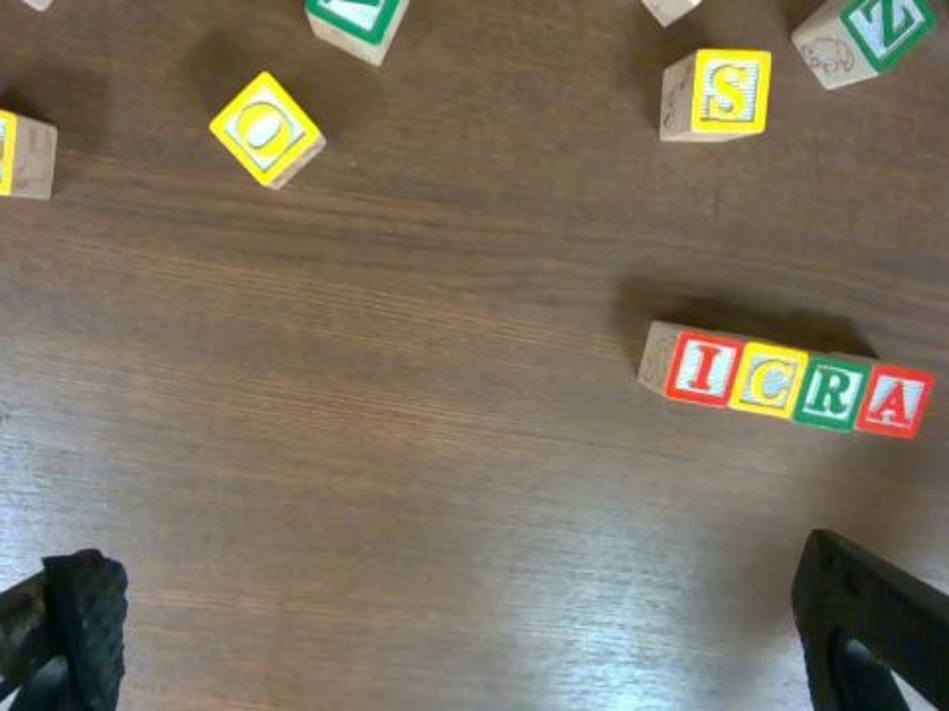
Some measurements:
Under 0.1 m from my fingertips to the yellow cube seen at (776, 366)? Return a boolean. false
How far are the fingers' ends from the red-faced cube seen at (894, 407)? Use metres. 0.278
